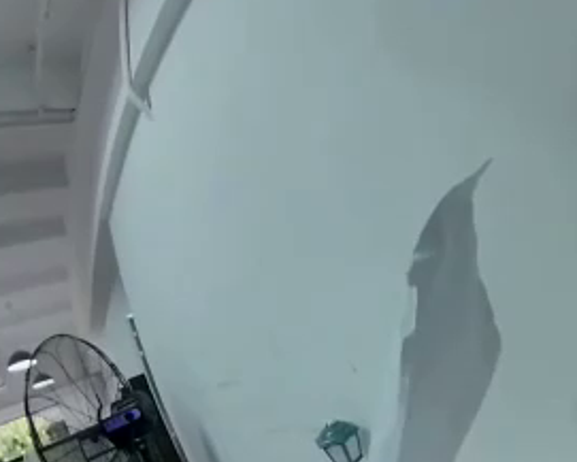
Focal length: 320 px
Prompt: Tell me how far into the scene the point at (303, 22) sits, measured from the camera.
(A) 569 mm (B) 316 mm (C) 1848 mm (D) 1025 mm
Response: A

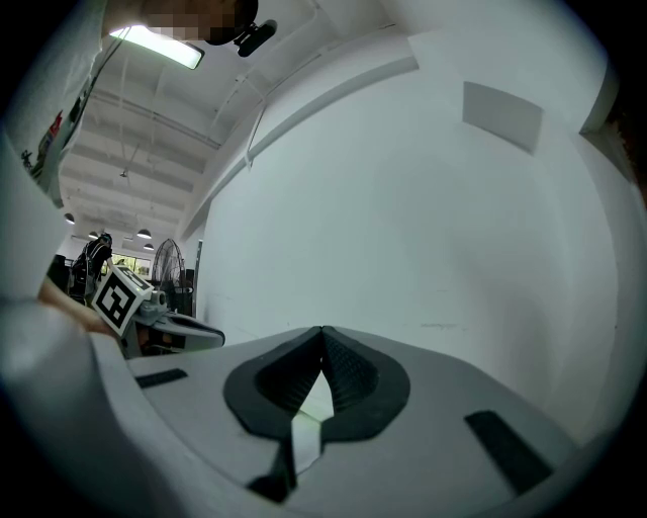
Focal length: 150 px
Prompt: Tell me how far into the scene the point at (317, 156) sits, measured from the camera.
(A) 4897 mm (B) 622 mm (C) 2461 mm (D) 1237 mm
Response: B

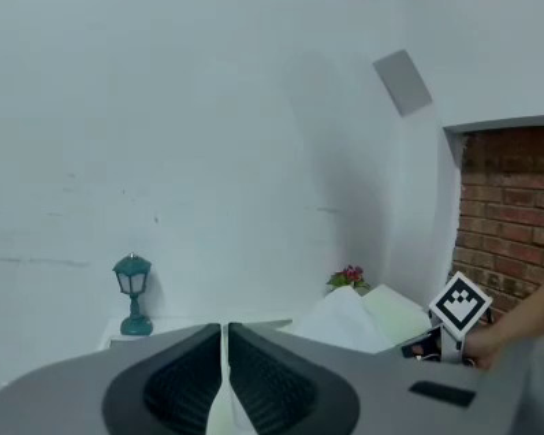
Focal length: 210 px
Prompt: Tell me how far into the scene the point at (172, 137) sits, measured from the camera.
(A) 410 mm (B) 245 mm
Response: A

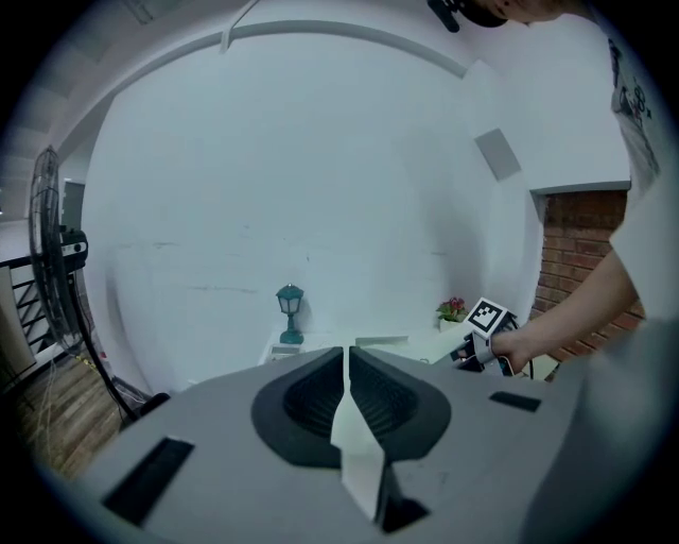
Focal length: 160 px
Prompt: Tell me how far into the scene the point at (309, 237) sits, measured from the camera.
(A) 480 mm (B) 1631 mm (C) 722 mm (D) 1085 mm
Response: A

